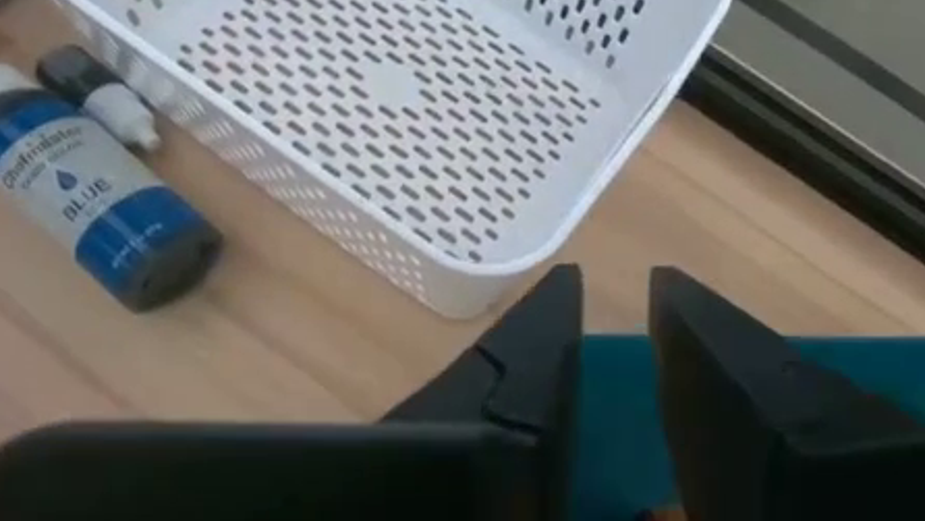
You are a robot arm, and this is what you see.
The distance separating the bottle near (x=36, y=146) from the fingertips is 7.9 in.
